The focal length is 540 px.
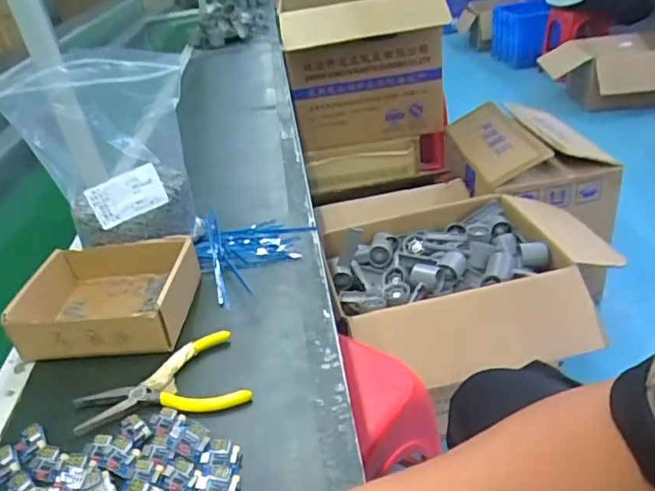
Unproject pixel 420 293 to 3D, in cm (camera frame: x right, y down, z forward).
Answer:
(20.1, 10.4, 118.5)

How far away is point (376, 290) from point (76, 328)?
2.698 feet

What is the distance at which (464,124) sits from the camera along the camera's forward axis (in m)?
1.743

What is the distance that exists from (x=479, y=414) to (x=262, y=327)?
326mm

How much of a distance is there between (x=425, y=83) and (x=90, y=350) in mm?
1536

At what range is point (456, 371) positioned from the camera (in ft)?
4.084

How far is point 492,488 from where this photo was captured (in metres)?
0.344

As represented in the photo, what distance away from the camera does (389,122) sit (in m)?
1.936

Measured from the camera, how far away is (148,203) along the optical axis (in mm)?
634

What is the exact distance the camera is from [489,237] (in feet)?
4.371

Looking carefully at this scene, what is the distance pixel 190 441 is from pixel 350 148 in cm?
161.7

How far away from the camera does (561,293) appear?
1167 millimetres

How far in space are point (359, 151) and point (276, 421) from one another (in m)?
1.583

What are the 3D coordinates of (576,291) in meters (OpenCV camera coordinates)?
(0.528, 0.097, 1.171)

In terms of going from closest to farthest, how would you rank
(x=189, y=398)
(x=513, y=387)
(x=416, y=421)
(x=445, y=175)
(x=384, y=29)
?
(x=189, y=398)
(x=513, y=387)
(x=416, y=421)
(x=384, y=29)
(x=445, y=175)

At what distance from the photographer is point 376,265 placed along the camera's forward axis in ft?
4.347

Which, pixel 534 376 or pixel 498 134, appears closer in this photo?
pixel 534 376

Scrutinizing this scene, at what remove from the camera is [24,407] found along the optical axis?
1.640ft

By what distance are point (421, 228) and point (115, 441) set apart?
110.3cm

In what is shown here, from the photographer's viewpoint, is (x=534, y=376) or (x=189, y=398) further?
(x=534, y=376)

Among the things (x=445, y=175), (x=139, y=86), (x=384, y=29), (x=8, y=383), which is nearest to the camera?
(x=8, y=383)

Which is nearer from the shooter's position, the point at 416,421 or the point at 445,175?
the point at 416,421

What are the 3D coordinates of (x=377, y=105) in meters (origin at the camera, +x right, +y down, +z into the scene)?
(0.172, -0.481, 1.878)
